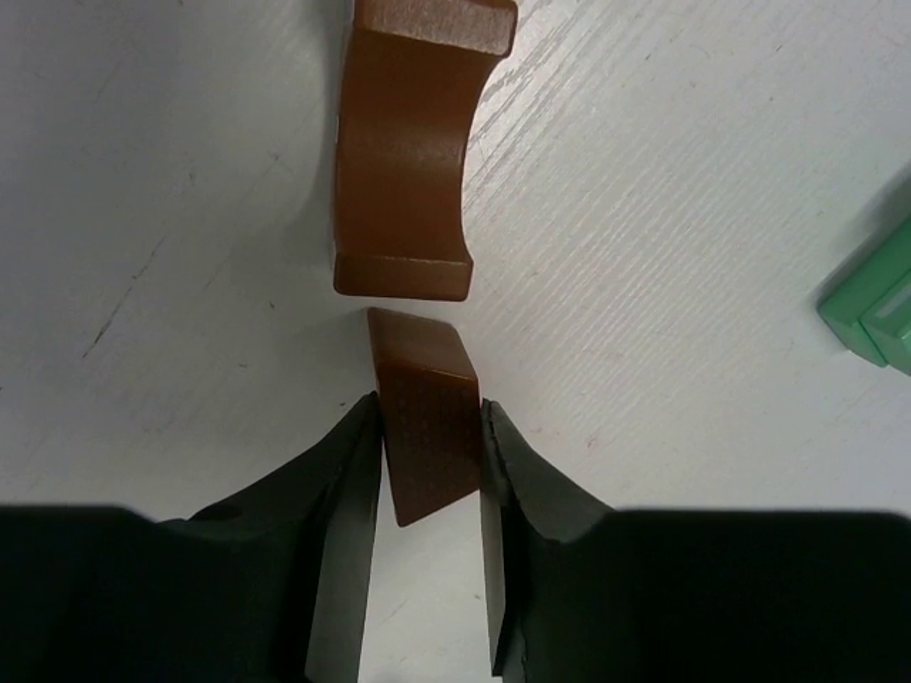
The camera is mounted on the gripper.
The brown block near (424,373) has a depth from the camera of 13.1 cm.
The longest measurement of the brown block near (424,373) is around 5.1 cm.
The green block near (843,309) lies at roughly 18.0 cm from the camera.
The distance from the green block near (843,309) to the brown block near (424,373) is 14.4 cm.
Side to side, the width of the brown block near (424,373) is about 2.3 cm.
